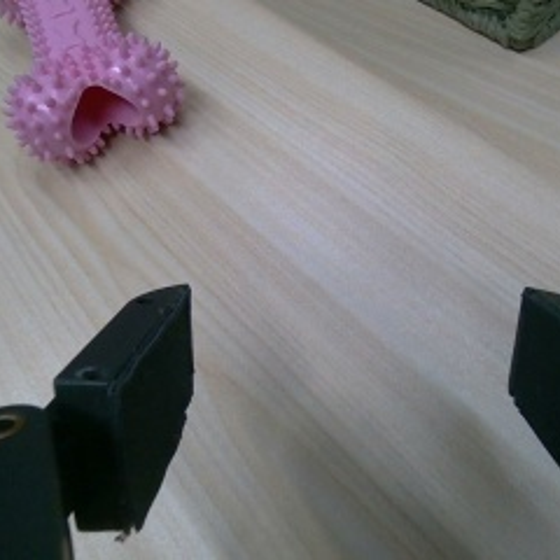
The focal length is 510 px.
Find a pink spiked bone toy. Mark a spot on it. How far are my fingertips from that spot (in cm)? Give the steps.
Where the fingertips would meet: at (342, 309), depth ≈ 11.2 cm
Pink spiked bone toy: at (101, 87), depth ≈ 17.1 cm
Forward = object depth − fingertip depth = 17.1 − 11.2 = 5.9 cm
Right of the fingertips ≈ -7.7 cm
Down from the fingertips ≈ -7.2 cm
Straight-line distance = √(forward² + right² + down²) = √(5.9² + (-7.7)² + (-7.2)²) = 12.1 cm
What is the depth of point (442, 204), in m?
0.154
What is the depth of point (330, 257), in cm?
15.0
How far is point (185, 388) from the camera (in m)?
0.091
